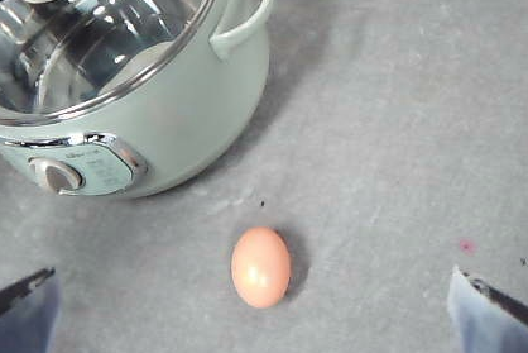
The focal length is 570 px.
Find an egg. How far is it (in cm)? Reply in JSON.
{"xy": [260, 268], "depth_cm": 39.4}
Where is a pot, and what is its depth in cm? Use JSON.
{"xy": [124, 37], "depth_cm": 53.0}
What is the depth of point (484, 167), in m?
0.420
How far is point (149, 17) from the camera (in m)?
0.519
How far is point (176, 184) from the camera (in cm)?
46.2
